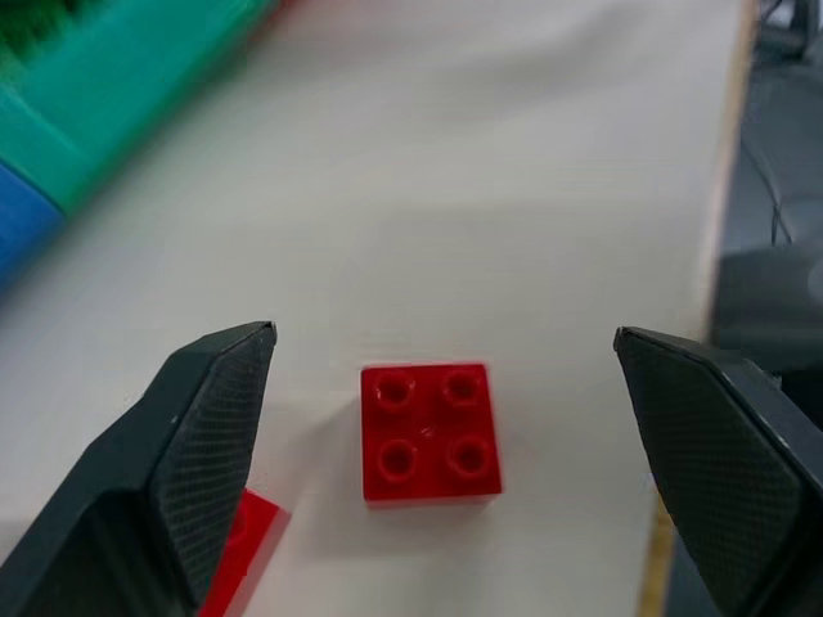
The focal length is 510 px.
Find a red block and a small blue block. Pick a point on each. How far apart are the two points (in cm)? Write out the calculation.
Red block: at (427, 418), depth ≈ 11.9 cm
Small blue block: at (30, 219), depth ≈ 13.9 cm
Difference in the image plane ≈ 12.1 cm
Depth difference = 13.9 − 11.9 = 2.0 cm
Total distance = √(difference in the image plane² + depth difference²) = √(12.1² + 2.0²) = 12.3 cm
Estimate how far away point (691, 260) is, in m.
0.157
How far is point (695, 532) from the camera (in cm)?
7.7
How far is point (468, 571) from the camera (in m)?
0.112
